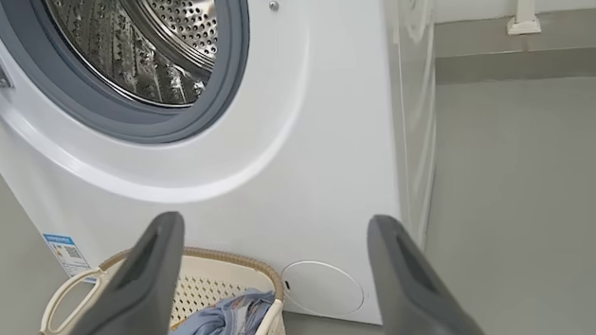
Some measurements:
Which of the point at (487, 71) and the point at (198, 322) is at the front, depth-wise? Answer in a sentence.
That's the point at (198, 322).
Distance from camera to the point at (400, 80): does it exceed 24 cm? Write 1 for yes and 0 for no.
1
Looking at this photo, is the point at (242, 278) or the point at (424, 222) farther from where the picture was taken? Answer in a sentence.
My answer is the point at (424, 222).
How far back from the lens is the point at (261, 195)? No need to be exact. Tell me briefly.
About 52 cm.
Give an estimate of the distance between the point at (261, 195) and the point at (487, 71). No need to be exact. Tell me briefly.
Best guess: 77 cm.
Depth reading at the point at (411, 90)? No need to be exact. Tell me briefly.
Somewhere near 49 cm.
